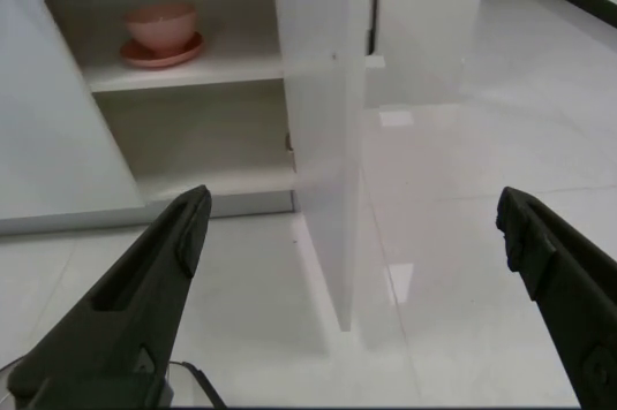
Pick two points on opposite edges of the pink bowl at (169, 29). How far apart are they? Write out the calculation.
Actual size ≈ 11.9 cm
Endpoints: (131, 33), (194, 27)
Size in pixels = √((194 − 131)² + (33 − 27)²) = 63 px
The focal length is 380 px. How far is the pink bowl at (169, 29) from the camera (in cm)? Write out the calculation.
Depth = focal length × actual size ÷ size in pixels = 380 × 11.9 ÷ 63 = 71.8 cm
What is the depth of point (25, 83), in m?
0.65
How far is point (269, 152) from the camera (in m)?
0.95
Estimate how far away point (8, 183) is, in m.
0.80
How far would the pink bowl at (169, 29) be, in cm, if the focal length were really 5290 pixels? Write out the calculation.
Depth = focal length × actual size ÷ size in pixels = 5290 × 11.9 ÷ 63 = 999.2 cm
